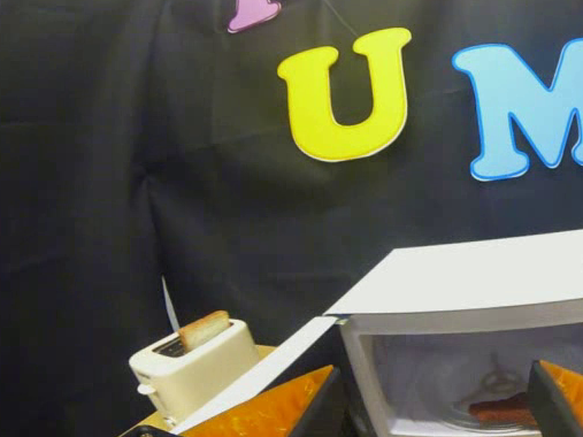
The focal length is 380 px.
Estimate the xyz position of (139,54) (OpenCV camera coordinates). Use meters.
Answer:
(-0.494, -0.516, 0.941)

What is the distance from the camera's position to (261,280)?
0.863m

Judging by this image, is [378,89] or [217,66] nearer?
[378,89]

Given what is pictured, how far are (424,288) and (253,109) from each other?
2.218ft

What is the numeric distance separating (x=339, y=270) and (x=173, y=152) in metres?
0.563

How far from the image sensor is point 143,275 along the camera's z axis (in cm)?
93.3

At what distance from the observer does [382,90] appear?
0.711m

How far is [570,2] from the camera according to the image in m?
0.492

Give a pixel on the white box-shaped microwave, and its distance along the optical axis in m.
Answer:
(562, 312), 0.222 m

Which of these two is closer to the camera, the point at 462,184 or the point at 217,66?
the point at 462,184

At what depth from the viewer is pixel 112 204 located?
881 mm

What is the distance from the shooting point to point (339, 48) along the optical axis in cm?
75.9

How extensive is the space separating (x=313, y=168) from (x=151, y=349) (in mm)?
512

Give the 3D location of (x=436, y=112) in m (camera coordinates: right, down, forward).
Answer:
(0.266, -0.239, 0.661)

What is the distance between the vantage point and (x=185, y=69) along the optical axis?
0.954m

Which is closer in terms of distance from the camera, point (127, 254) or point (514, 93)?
point (514, 93)

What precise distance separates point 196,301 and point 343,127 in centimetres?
61.7

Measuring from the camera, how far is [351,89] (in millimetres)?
748
